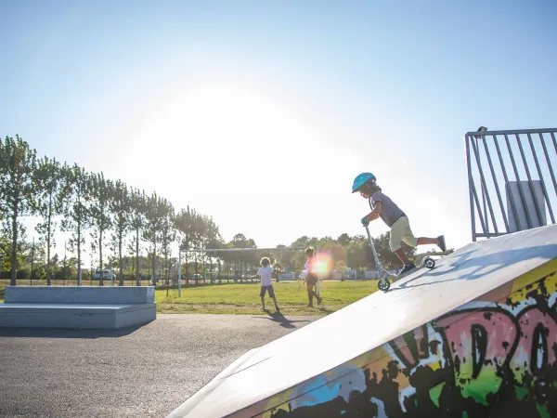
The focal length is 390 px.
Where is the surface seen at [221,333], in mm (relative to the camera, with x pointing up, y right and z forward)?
(-2832, -1305, 8898)

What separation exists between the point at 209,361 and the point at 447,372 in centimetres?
496

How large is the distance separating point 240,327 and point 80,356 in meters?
4.09

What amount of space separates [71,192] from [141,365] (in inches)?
1448

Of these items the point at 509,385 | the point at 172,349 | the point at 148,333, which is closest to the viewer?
the point at 509,385

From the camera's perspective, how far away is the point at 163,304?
55.9 feet

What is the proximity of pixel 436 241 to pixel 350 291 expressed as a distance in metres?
21.8

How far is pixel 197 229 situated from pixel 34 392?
53.0 m

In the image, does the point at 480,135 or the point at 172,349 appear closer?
the point at 480,135

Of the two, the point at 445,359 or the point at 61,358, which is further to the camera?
the point at 61,358

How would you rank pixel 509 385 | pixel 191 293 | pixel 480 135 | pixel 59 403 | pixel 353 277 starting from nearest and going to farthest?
1. pixel 509 385
2. pixel 59 403
3. pixel 480 135
4. pixel 191 293
5. pixel 353 277

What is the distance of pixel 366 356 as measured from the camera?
5.89 ft

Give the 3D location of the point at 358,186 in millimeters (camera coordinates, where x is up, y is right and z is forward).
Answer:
(320, 1130, 5480)

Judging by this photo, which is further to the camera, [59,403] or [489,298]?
[59,403]

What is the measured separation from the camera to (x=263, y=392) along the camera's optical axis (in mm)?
2143

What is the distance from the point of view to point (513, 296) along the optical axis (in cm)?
176

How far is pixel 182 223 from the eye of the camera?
53.4 m

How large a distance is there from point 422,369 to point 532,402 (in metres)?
0.46

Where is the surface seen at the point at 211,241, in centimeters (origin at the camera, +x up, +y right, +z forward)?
(-527, -1077, 6228)

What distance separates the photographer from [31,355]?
641 centimetres

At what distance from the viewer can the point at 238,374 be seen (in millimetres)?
3703

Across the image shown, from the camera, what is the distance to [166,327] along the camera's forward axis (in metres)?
9.79

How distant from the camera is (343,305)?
50.0 feet
